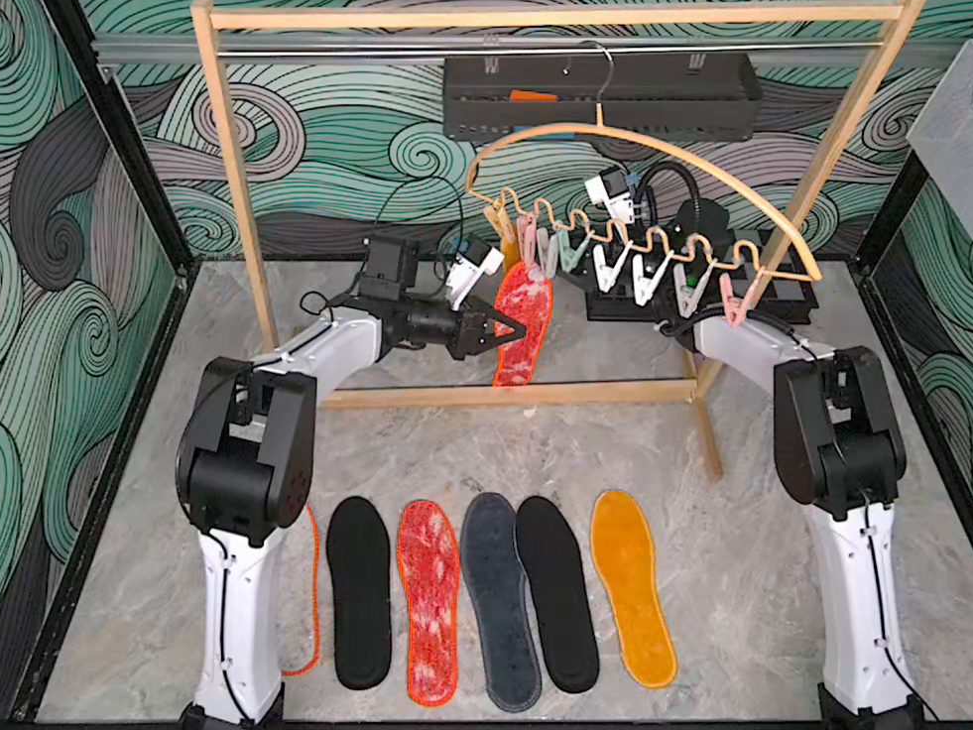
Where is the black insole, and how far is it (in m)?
(357, 531), 0.926 m
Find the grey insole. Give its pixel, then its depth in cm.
(495, 565), 89.0 cm
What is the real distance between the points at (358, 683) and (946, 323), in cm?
95.6
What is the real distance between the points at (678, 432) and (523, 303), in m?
0.304
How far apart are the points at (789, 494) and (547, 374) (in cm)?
47.8
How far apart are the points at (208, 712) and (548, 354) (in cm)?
64.8
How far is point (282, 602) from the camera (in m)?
0.858
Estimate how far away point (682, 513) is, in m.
0.941
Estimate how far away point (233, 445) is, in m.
0.595
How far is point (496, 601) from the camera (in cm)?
86.3
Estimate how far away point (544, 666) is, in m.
0.810
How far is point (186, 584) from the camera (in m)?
0.881
